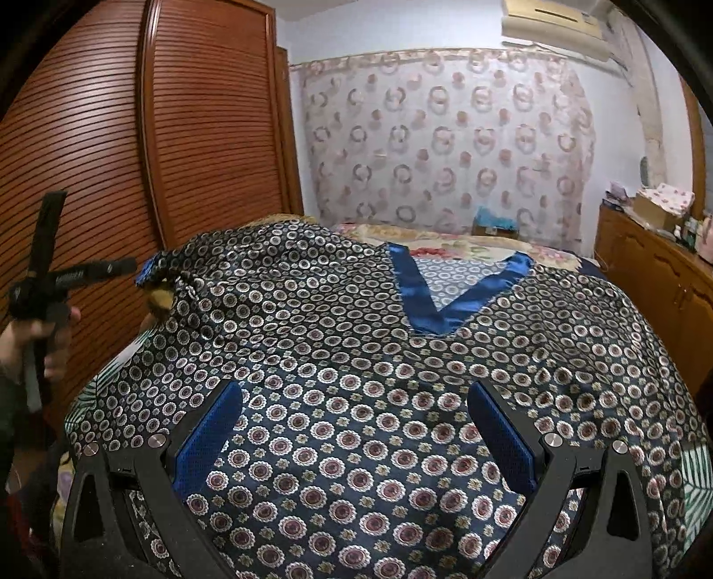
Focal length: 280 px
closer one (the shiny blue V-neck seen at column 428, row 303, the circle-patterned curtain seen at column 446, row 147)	The shiny blue V-neck.
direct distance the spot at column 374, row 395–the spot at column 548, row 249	142.9 cm.
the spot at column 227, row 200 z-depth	103.9 cm.
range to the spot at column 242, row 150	104.3 cm.
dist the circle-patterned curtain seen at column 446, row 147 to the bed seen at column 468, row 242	94.7 cm.
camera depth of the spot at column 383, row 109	174.7 cm.
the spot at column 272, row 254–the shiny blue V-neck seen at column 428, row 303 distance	27.5 cm.
